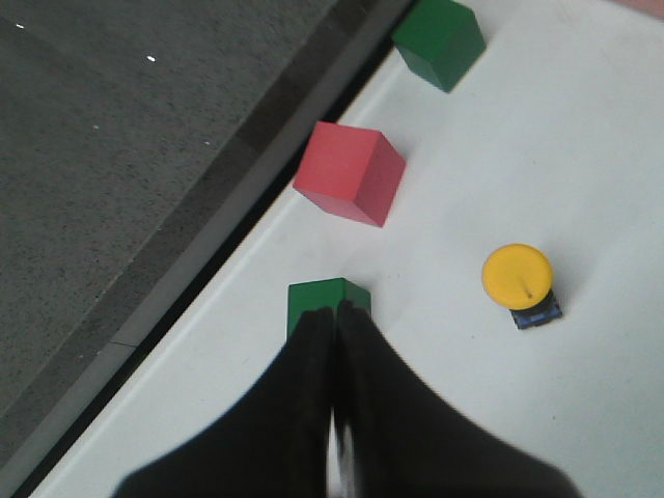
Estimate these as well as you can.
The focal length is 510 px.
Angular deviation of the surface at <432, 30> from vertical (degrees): 88
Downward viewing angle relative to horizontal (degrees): 57
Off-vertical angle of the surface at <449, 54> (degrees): 1
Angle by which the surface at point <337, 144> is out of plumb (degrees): 90
